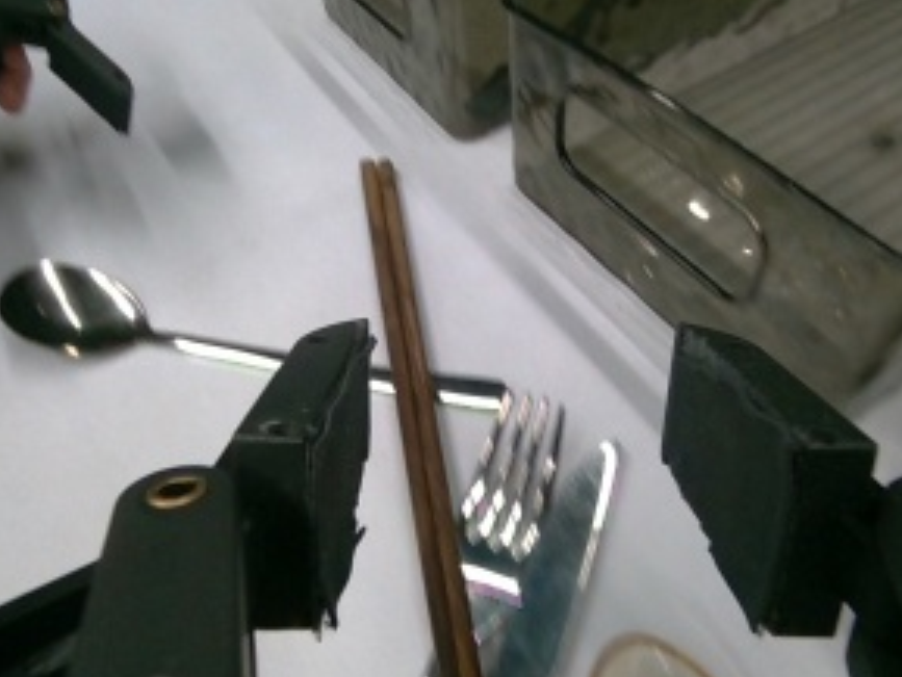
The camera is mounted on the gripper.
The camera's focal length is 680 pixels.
> Could you tell me the width of the fork? Use a full sentence.
Side to side, the width of the fork is about 23 mm.
> Seen from the camera, which is farther off, the knife near [557, 578] or the wooden chopstick? Use a full sentence.
In this photo, of the knife near [557, 578] and the wooden chopstick, the more distant one is the wooden chopstick.
> Find the depth of the spoon. Use a full sentence.
In camera coordinates, the spoon has a depth of 239 mm.
> Measure how far the knife near [557, 578] and the wooden chopstick near [416, 416] are from each other. Use a full sentence.
The distance separating the knife near [557, 578] and the wooden chopstick near [416, 416] is roughly 61 mm.
